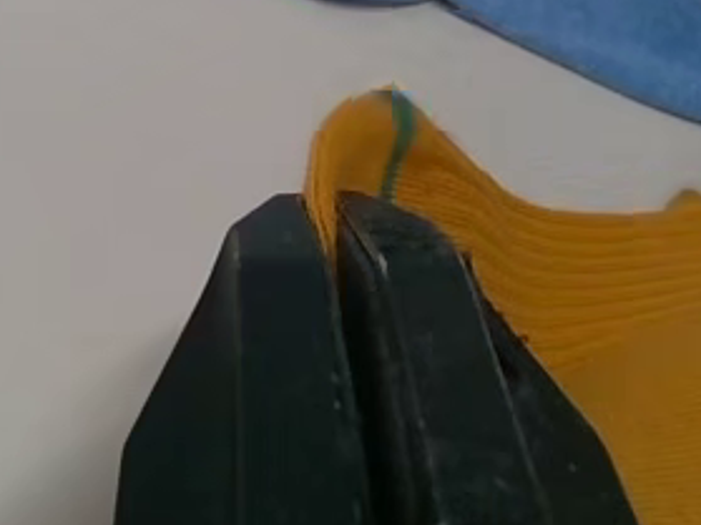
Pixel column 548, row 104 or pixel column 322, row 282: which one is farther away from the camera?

pixel column 548, row 104

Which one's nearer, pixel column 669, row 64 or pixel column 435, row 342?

pixel column 435, row 342

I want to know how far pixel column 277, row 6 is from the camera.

25.1 cm

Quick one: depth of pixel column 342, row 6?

26.1 cm

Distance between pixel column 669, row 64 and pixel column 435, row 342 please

24.1 cm

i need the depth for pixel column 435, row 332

7.0 cm

